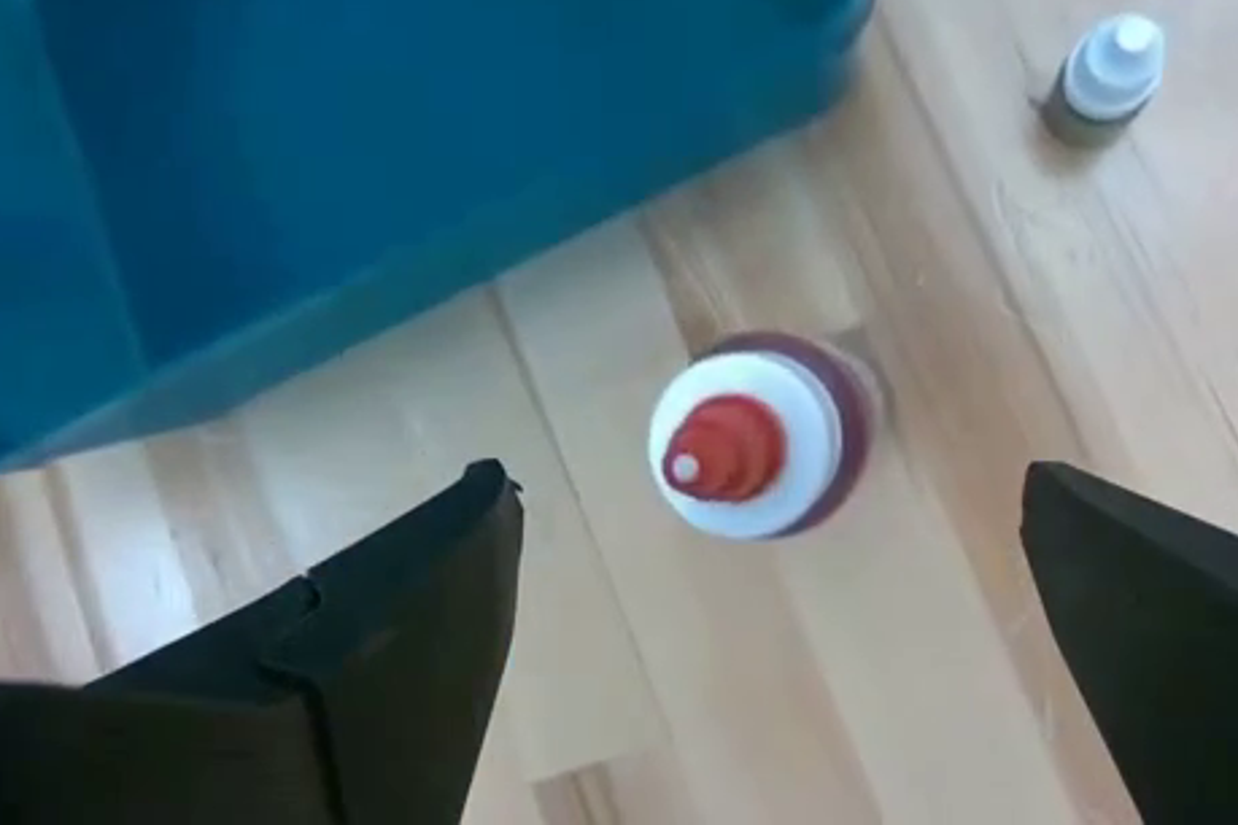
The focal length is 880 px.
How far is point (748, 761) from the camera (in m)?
0.222
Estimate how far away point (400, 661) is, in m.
0.072
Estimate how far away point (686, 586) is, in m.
0.228
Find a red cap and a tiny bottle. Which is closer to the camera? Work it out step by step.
Red cap: at (726, 443), depth ≈ 11.2 cm
Tiny bottle: at (1109, 74), depth ≈ 16.6 cm
Depths: 11.2 < 16.6
Closer: red cap
